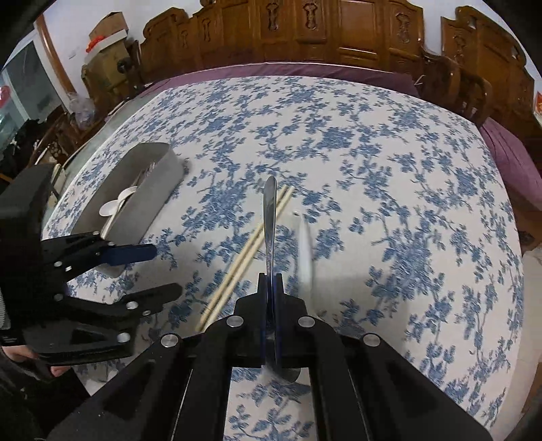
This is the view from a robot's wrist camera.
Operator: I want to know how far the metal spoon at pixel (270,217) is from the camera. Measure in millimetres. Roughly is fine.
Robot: Approximately 134 mm.
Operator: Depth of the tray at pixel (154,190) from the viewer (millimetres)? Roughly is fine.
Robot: Approximately 250 mm.
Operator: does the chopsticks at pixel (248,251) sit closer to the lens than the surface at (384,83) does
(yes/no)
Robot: Yes.
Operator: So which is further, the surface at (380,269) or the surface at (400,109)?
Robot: The surface at (400,109).
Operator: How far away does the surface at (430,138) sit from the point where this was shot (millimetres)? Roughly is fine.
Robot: Approximately 267 mm.
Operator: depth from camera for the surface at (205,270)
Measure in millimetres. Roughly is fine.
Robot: Approximately 213 mm.
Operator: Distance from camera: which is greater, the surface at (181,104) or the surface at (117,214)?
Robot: The surface at (181,104).
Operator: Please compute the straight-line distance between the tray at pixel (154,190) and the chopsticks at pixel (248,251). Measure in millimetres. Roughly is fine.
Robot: Approximately 158 mm.
